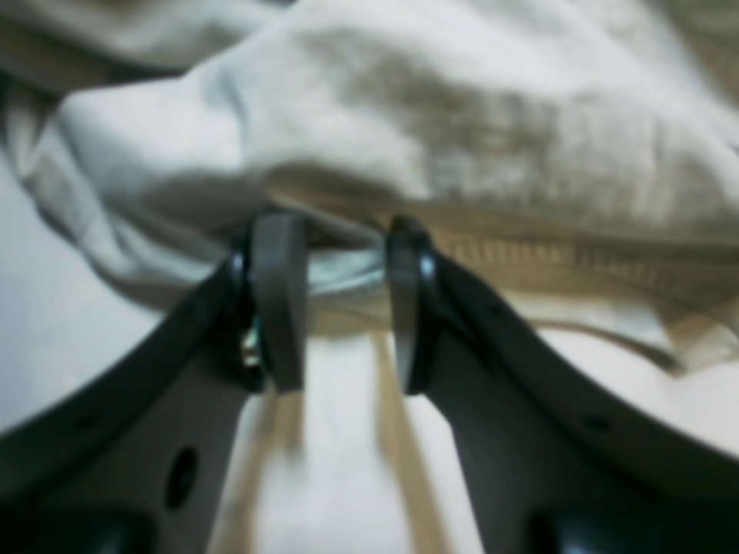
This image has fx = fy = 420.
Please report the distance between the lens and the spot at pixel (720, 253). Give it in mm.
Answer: around 141 millimetres
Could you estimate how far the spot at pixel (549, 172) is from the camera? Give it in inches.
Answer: around 4 inches
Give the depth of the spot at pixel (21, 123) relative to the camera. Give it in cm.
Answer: around 13 centimetres
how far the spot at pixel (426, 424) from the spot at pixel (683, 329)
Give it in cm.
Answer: around 9 centimetres
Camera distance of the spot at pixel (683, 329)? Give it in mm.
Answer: around 145 millimetres
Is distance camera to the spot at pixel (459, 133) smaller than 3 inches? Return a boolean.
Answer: false
